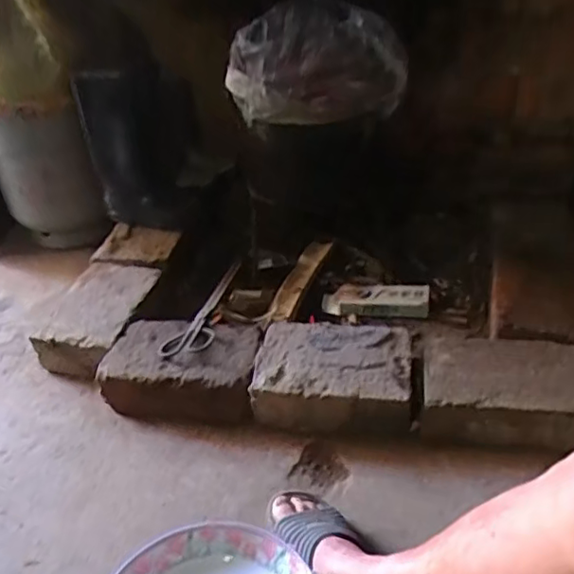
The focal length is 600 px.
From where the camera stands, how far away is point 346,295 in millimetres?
1380

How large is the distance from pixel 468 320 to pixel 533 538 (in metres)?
0.854

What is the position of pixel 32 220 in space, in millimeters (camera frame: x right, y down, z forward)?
(-709, -186, 1678)

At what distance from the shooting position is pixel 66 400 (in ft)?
3.865

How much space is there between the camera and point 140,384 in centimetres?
107.7

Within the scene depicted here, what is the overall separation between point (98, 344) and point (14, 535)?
38.1 cm

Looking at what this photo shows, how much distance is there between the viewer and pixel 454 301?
4.409 feet

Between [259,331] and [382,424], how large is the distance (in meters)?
0.312

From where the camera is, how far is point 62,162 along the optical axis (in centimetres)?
154.4

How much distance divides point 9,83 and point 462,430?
1.264m

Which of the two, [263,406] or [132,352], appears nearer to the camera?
[263,406]

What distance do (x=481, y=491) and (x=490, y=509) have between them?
384 mm

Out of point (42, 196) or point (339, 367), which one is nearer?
point (339, 367)

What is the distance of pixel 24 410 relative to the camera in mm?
1163

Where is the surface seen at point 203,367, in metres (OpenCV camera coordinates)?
(-0.150, 0.145, 1.078)

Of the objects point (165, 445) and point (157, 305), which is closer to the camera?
point (165, 445)

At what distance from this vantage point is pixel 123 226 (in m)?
1.585

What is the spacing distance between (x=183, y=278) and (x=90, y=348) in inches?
14.68

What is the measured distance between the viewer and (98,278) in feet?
4.468

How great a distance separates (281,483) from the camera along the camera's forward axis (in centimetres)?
94.8

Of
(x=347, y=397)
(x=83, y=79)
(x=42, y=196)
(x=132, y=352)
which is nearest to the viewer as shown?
(x=347, y=397)

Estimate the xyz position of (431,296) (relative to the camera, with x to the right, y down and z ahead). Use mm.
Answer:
(323, 22, 1344)

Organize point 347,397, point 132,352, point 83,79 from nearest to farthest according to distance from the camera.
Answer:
point 347,397 < point 132,352 < point 83,79
